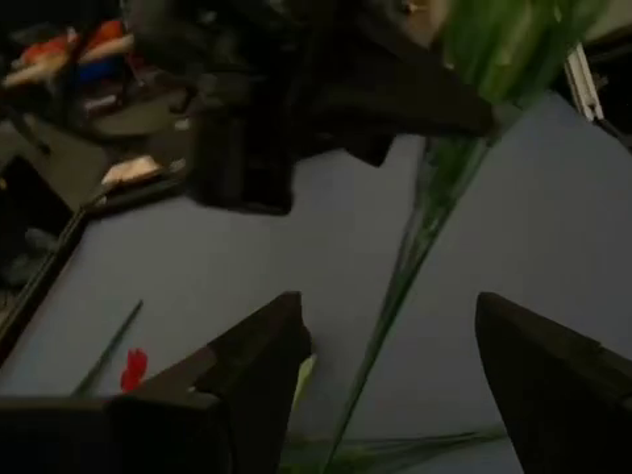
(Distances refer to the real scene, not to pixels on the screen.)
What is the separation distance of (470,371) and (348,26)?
252 mm

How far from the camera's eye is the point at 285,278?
1.504ft

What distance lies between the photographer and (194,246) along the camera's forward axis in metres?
0.564

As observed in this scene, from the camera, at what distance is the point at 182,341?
0.442m

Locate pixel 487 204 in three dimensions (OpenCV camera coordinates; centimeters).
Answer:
(18.2, -3.4, 43.6)

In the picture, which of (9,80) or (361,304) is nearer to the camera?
(361,304)

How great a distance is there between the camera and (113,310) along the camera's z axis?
1.706ft

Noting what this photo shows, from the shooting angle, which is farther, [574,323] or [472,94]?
[574,323]

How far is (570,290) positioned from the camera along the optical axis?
12.95 inches

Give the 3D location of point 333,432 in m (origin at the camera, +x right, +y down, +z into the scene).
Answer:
(0.014, 0.144, 0.312)

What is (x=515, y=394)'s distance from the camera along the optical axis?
0.084m

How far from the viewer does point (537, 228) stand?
0.390m

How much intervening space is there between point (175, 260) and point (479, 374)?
394mm

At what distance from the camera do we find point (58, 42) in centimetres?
269.0

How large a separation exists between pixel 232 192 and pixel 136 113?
13.522 feet

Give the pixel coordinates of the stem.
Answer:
(394, 310)

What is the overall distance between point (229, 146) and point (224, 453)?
16.9 centimetres

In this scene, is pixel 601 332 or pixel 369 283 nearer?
pixel 601 332
